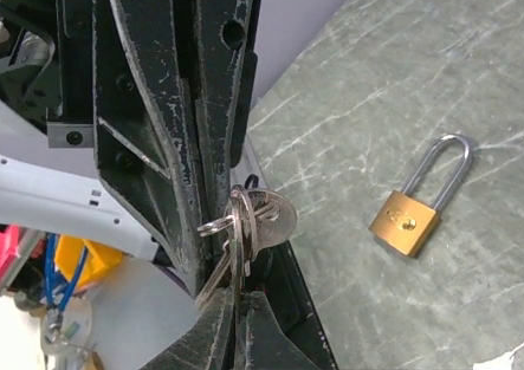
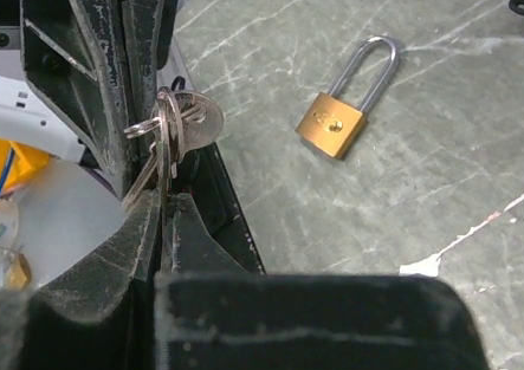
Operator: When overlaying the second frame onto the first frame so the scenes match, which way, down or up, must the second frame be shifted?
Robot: down
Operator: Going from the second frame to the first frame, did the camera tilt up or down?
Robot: up
